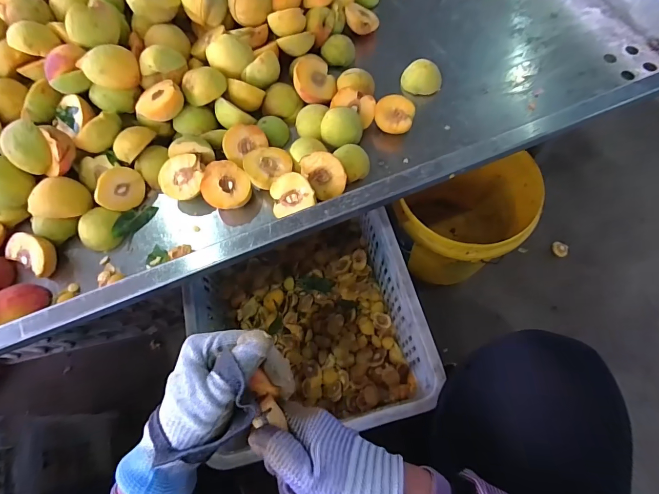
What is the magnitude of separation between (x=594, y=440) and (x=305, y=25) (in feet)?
2.13

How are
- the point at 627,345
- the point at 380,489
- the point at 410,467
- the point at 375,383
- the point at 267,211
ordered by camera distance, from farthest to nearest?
1. the point at 627,345
2. the point at 375,383
3. the point at 267,211
4. the point at 410,467
5. the point at 380,489

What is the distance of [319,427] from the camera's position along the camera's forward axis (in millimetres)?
291

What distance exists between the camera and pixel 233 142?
1.643 ft

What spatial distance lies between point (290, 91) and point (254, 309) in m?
0.40

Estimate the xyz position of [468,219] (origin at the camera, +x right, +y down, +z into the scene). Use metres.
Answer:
(0.354, -0.070, 0.933)

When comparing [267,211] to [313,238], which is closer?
[267,211]

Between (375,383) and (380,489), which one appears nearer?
(380,489)

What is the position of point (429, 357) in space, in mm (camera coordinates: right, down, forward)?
(147, 162, 536)

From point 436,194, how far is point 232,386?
77.0 centimetres

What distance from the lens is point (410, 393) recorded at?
2.136 ft

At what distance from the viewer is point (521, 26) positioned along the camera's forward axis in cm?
62.8

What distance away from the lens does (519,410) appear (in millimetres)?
358

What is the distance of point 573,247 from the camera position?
2.905 ft

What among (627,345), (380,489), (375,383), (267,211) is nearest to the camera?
(380,489)

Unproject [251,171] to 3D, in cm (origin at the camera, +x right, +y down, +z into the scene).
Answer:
(-10.2, -9.9, 48.0)

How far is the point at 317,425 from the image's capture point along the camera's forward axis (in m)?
0.29

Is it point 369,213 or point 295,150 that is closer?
point 295,150

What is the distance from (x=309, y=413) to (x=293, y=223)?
0.702 feet

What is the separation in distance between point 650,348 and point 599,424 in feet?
1.99

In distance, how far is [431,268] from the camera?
2.502 ft

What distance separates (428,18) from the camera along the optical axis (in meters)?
0.64

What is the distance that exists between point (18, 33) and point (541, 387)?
0.77 metres
